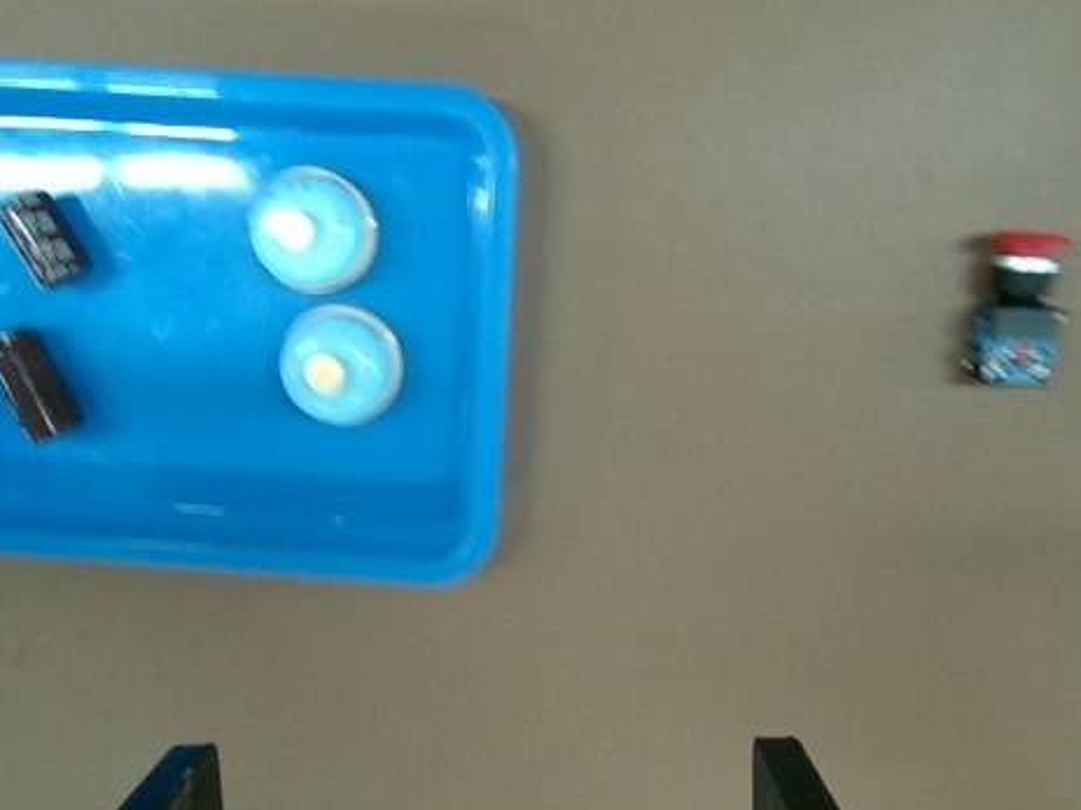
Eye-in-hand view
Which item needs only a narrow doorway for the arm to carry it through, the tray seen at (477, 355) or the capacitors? The capacitors
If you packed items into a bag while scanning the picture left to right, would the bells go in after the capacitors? Yes
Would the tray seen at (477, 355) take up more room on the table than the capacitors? Yes
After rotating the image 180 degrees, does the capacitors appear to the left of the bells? No
